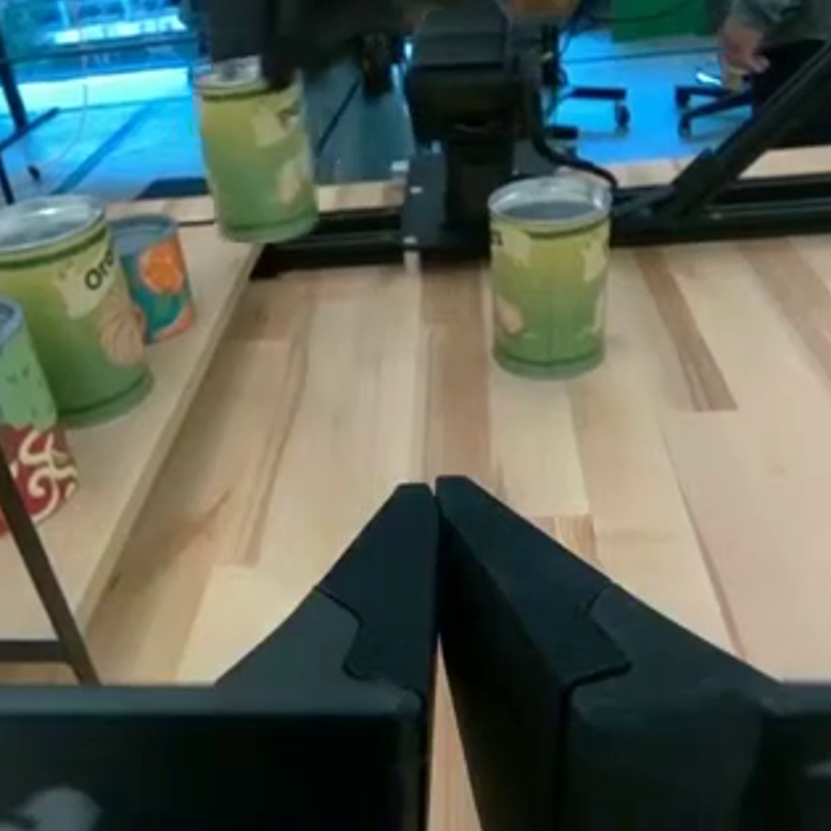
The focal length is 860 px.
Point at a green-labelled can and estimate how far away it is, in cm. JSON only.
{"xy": [547, 212], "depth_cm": 46.8}
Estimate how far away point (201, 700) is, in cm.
3.5
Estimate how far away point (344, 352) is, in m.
0.555
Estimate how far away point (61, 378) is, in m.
0.414
